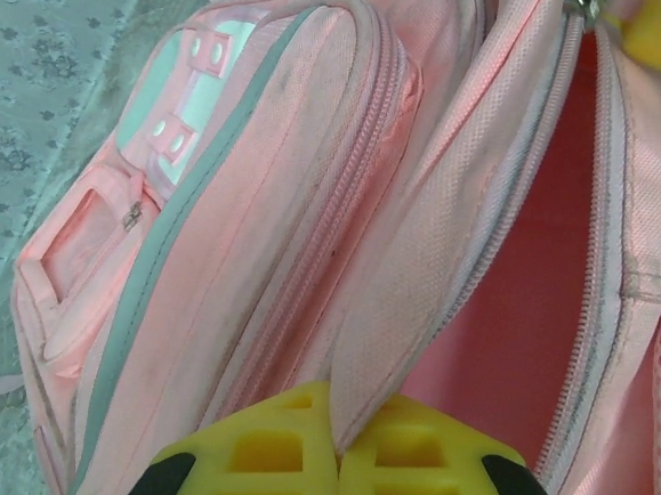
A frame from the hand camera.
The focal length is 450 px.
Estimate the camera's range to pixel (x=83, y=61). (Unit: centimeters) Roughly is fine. 50 cm
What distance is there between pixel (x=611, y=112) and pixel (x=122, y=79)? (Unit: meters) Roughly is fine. 0.49 m
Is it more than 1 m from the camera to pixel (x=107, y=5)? No
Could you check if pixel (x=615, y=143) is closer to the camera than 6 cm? No
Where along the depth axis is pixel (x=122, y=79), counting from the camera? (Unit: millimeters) 474 mm
